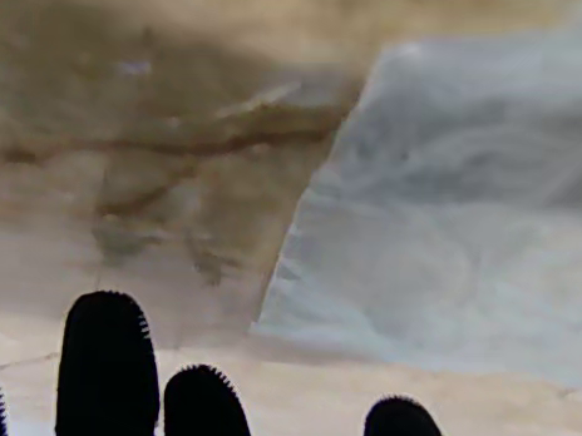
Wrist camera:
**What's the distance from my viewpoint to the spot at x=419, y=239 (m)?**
0.122

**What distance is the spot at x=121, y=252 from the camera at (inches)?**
5.6

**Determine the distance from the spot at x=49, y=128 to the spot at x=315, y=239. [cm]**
5.0

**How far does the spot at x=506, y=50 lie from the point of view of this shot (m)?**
0.085

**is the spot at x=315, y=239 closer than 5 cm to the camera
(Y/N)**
N.

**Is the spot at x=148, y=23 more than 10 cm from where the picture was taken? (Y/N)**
N.

